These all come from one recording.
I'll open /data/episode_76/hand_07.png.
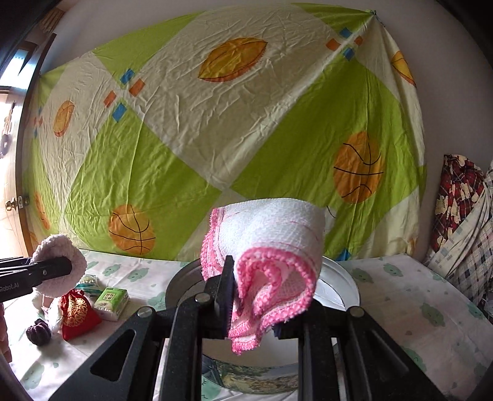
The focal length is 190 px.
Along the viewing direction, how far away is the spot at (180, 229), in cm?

41.5 cm

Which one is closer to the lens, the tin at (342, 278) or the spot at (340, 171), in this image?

The tin at (342, 278)

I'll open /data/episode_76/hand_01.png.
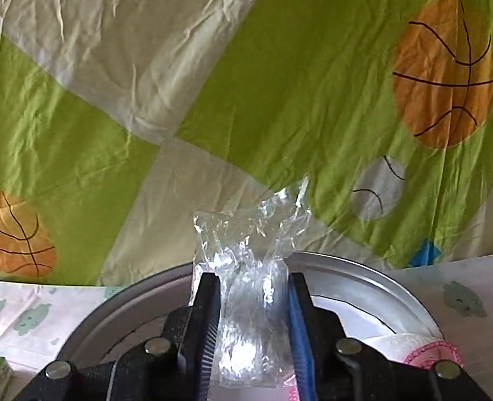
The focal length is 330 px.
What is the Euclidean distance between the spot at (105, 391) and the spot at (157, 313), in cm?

25.0 cm

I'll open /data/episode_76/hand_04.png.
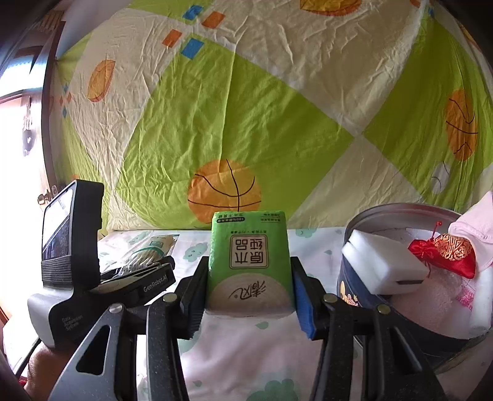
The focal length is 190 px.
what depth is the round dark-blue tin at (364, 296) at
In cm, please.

12.6 cm

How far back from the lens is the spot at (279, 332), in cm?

16.8 cm

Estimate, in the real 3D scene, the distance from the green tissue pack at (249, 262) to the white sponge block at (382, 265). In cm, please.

9.8 cm

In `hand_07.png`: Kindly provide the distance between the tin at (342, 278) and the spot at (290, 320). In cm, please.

24.3 cm

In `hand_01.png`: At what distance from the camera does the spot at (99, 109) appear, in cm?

29.7 cm

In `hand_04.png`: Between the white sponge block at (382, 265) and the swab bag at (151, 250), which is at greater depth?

The swab bag

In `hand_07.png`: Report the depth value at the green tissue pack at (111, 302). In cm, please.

22.6 cm

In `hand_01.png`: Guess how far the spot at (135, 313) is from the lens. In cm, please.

28.2 cm

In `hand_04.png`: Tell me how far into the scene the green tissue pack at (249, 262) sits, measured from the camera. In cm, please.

10.3 cm

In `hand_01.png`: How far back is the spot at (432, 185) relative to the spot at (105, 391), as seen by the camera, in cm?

25.6 cm

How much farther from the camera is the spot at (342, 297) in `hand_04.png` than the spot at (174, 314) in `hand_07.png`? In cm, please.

10.7 cm

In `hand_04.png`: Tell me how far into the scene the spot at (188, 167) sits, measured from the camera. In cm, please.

33.4 cm

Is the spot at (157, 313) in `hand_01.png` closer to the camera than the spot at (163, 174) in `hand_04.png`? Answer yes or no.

Yes

